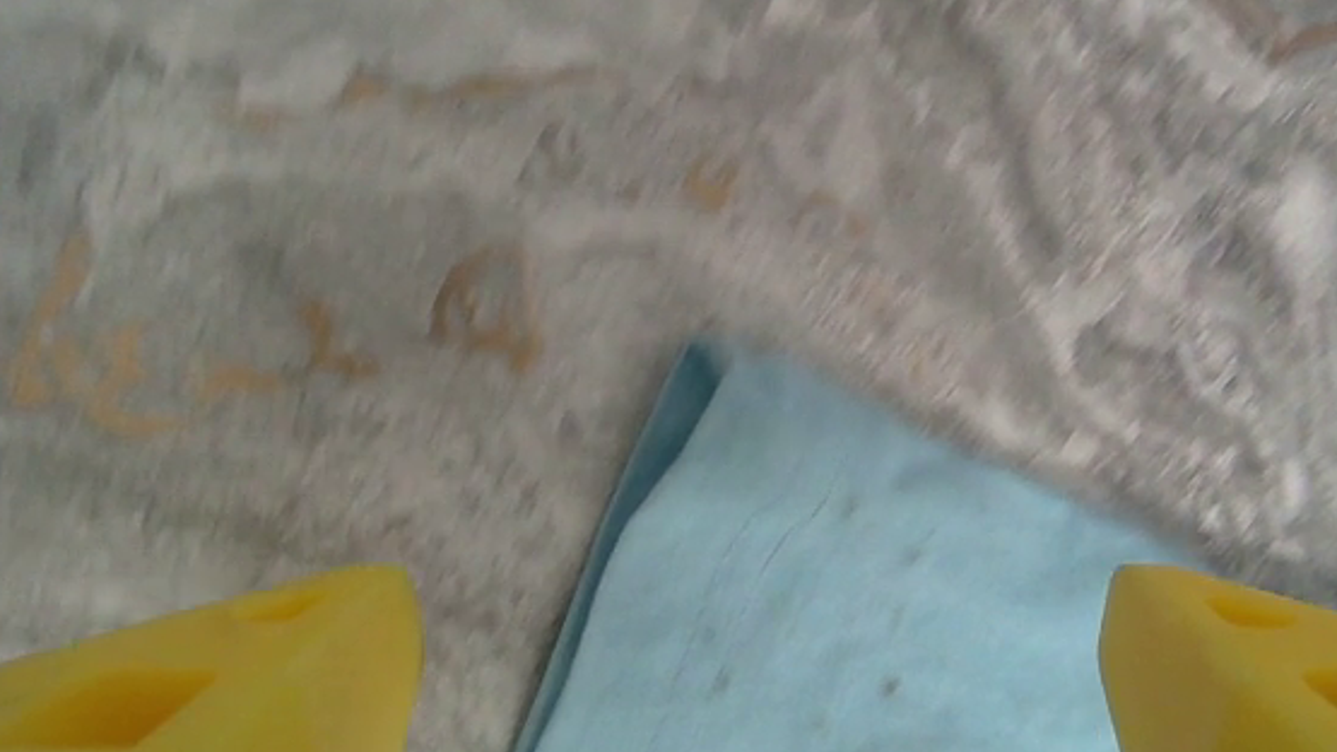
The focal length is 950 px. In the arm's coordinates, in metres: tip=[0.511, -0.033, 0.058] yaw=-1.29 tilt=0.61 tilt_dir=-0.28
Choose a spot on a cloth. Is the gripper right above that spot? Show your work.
Cloth: at (834, 623)
Spot straight below the gripper: (665, 539)
Offset right in the picture ≈ 0.025 m
Offset up in the picture ≈ -0.014 m
Picture right, in the arm's axes = (cos(yaw), sin(yaw)) = (cos(-1.29), sin(-1.29)) = (0.277, -0.961)
Picture up, in the arm's axes = (-sin(yaw), cos(yaw)) = (0.961, 0.277)
Move = offset right · picture right + offset up · picture up = 0.025 · (0.277, -0.961) + (-0.014) · (0.961, 0.277) = (-0.007, -0.028) m
New position = tip + move = (0.511, -0.033) + (-0.007, -0.028) = (0.504, -0.061) m
Length of the move = √((-0.007)² + (-0.028)²) = 0.029 m
Lined up (within 0.02 m)? 0.029 ≥ 0.02, so no
